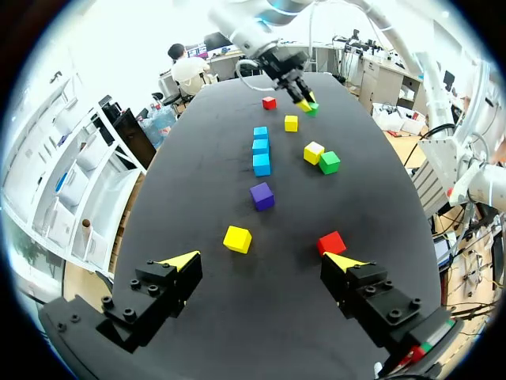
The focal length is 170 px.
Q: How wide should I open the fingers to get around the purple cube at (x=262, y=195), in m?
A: Probably around 0.031m.
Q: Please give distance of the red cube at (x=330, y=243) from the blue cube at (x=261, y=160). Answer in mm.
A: Close to 191mm.
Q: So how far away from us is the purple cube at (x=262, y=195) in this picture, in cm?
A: That's 26.5cm.
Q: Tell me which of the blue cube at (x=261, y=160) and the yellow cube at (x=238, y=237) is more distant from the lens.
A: The blue cube is farther.
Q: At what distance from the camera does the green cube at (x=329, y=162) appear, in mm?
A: About 285mm from the camera.
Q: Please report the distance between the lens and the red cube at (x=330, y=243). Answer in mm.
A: The red cube at (x=330, y=243) sits about 208mm away.
